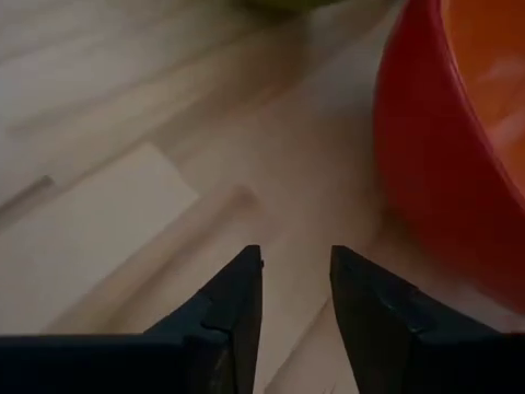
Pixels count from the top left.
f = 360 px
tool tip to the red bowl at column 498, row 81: 234 millimeters
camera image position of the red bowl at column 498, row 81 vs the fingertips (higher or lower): higher
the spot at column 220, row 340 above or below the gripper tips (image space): below
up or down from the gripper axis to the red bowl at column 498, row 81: up
